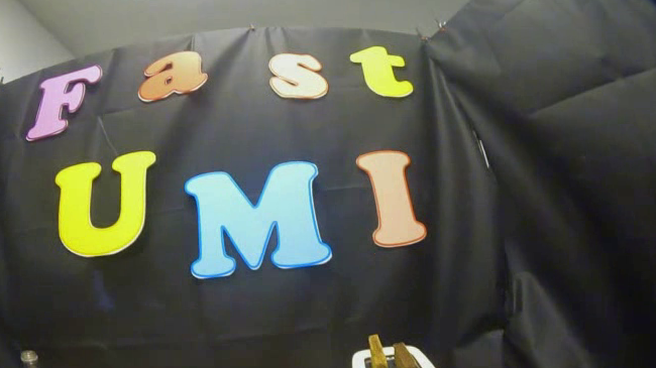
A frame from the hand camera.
what depth is the spot at pixel [324, 363] at
Measure in millimeters.
Answer:
About 710 millimetres
Depth estimate for the spot at pixel [111, 258], please. Measure in millimeters.
Answer:
About 685 millimetres
How far is the spot at pixel [120, 162] from me, looking through this camera, in millimeters?
Answer:
About 773 millimetres
How much distance separates the camera from the spot at pixel [148, 252], in millimeters?
Answer:
About 718 millimetres
So is the spot at pixel [340, 248] further from the camera than 400 millimetres, would you say? Yes or no?
Answer:
Yes
Which is nearer in depth, the spot at pixel [238, 230] or the spot at pixel [259, 90]?
Answer:
The spot at pixel [238, 230]
Now find how far the spot at pixel [111, 258] is from the spot at pixel [259, 90]. Measure in millimeters.
Answer:
About 712 millimetres
